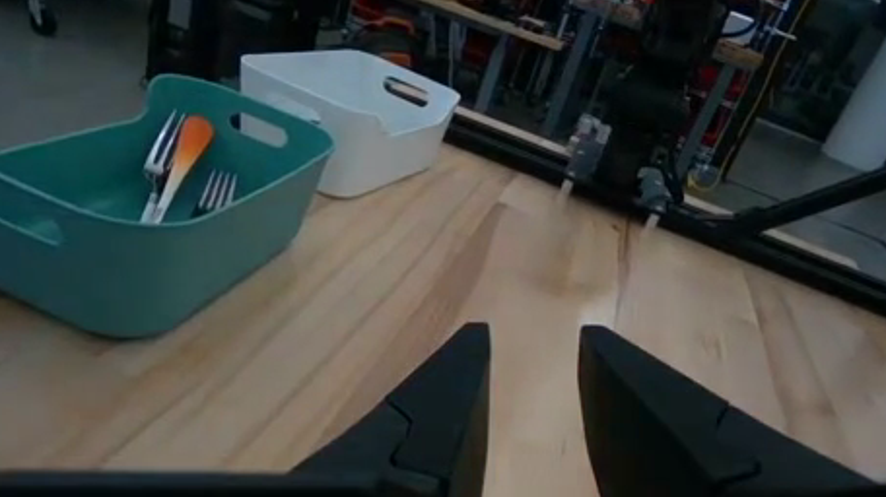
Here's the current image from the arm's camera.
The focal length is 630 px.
Estimate the straight-line distance from the gripper tips to the white bin at (377, 134).
1: 17.5 in
2: 8.9 in
1

What lateral offset do the fingertips have to make up to be aligned with the fork at (222, 179)?
1: 8.3 in to the right
2: 8.3 in to the left
2

Could you work out how far sideways the hand must move to line up with the teal bin at (45, 198)?
1: 8.0 in to the right
2: 8.0 in to the left
2

With 32 in more along my pointing direction, would I still be short of the fork at (222, 179)?
1: Yes
2: No
2

